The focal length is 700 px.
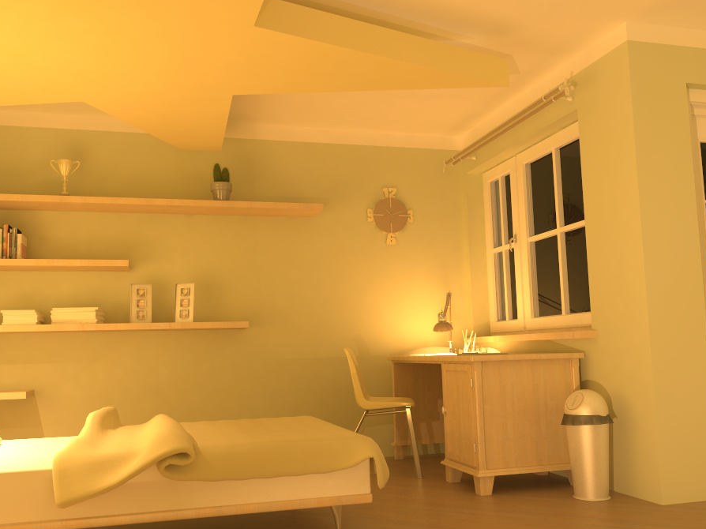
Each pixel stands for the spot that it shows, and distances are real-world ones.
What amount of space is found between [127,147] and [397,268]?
2098 mm

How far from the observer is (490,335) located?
5305mm

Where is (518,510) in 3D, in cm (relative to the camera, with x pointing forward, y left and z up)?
(328, -78, -115)

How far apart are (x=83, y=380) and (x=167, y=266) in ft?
3.02

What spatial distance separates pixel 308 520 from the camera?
125 inches

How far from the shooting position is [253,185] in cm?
500

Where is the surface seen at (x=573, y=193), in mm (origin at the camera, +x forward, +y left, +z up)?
(4295, -1349, 436)

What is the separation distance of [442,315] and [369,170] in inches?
49.6

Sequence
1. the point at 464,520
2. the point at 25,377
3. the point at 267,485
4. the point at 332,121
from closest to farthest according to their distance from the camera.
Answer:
the point at 267,485
the point at 464,520
the point at 25,377
the point at 332,121

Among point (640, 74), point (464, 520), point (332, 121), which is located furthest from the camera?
point (332, 121)

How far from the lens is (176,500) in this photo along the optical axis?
254cm

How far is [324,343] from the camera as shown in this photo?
16.4 ft

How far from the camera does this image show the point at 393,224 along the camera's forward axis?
524 cm

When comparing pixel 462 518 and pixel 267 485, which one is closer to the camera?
pixel 267 485

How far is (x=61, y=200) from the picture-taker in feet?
14.3

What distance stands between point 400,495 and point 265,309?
5.77 feet

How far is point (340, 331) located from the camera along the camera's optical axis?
5046 mm

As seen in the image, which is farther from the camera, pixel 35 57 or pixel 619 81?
pixel 619 81

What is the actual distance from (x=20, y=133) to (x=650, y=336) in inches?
158

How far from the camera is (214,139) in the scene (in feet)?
14.9

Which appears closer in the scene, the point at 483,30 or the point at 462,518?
the point at 462,518

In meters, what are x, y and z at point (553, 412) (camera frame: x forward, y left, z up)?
(3.82, -1.09, -0.81)

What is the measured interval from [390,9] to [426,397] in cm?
272
